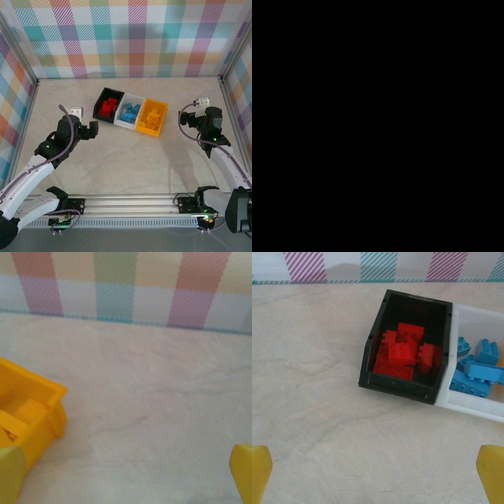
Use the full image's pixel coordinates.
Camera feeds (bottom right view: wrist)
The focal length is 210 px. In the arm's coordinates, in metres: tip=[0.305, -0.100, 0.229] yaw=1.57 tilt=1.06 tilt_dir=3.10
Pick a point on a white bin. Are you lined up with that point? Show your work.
White bin: at (475, 406)
Going straight down, the gripper lands at: (361, 498)
Gap right in the image ≈ 0.163 m
Gap up in the image ≈ 0.111 m
Image right, in the arm's axes = (cos(yaw), sin(yaw)) = (cos(1.57), sin(1.57)) = (0.001, 1.000)
Image up, in the arm's axes = (-sin(yaw), cos(yaw)) = (-1.000, 0.001)
Move = gap right × image right + gap up × image up = 0.163 × (0.001, 1.000) + 0.111 × (-1.000, 0.001) = (-0.111, 0.163) m
New position = tip + move = (0.305, -0.100) + (-0.111, 0.163) = (0.194, 0.063) m
Distance to move = √((-0.111)² + 0.163²) = 0.197 m
Lined up (within 0.02 m)? 0.197 ≥ 0.02, so no
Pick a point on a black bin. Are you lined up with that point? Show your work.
Black bin: at (396, 389)
Going straight down, the gripper lands at: (361, 498)
Gap right in the image ≈ 0.048 m
Gap up in the image ≈ 0.143 m
Image right, in the arm's axes = (cos(yaw), sin(yaw)) = (cos(1.57), sin(1.57)) = (0.001, 1.000)
Image up, in the arm's axes = (-sin(yaw), cos(yaw)) = (-1.000, 0.001)
Move = gap right × image right + gap up × image up = 0.048 × (0.001, 1.000) + 0.143 × (-1.000, 0.001) = (-0.143, 0.048) m
New position = tip + move = (0.305, -0.100) + (-0.143, 0.048) = (0.162, -0.052) m
Distance to move = √((-0.143)² + 0.048²) = 0.151 m
Lined up (within 0.02 m)? 0.151 ≥ 0.02, so no
